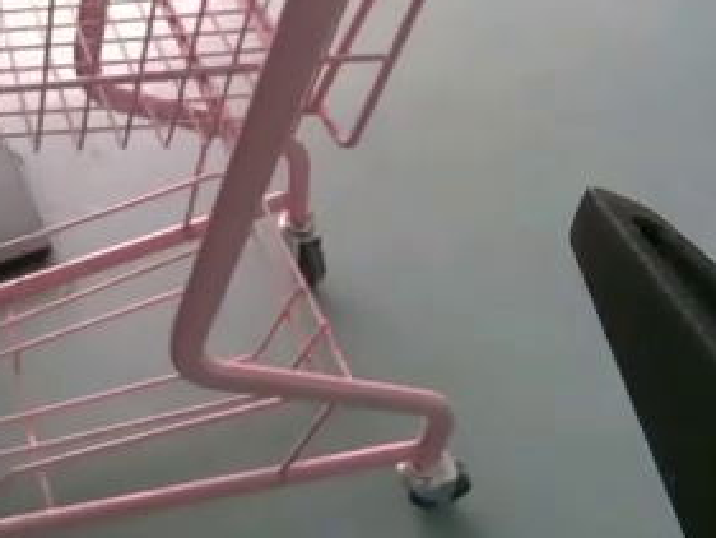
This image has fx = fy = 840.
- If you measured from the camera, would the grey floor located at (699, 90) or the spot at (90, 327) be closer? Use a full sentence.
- The nearer to the camera, of the grey floor located at (699, 90) and the spot at (90, 327), is the spot at (90, 327).
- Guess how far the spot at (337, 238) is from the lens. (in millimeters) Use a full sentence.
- In camera coordinates, the spot at (337, 238) has a depth of 1276 millimeters.
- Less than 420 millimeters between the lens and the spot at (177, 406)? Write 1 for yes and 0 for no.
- 0
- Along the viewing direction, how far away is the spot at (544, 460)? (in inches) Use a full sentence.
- In this image, the depth of the spot at (544, 460) is roughly 44 inches.
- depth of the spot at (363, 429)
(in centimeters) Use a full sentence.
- The distance between the lens and the spot at (363, 429) is 106 centimeters.
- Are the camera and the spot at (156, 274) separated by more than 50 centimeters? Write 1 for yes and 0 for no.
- 1
